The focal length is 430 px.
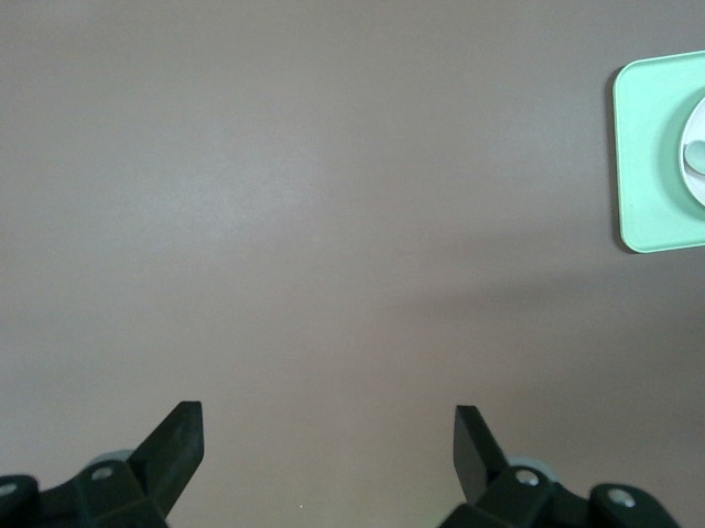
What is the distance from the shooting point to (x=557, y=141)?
23.71 inches

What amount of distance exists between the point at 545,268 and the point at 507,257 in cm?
6.0

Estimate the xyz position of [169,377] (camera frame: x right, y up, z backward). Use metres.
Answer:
(-0.290, -0.170, -0.659)

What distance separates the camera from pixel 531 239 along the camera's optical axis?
621mm

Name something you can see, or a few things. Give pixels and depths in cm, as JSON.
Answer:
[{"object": "tray", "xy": [650, 165], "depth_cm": 60.3}]

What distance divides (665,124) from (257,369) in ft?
2.266

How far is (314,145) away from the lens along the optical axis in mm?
609

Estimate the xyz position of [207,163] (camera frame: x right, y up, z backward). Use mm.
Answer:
(-214, 153, -615)

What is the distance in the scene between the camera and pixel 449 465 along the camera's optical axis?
0.669 meters

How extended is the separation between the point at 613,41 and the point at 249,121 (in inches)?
20.37

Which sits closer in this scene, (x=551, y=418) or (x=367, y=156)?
(x=367, y=156)

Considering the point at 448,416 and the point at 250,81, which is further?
the point at 448,416

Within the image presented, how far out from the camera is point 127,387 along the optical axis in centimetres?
66.3

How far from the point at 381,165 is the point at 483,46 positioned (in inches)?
8.42

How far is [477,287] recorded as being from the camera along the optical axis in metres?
0.631

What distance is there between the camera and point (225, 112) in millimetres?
605

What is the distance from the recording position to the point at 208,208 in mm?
624
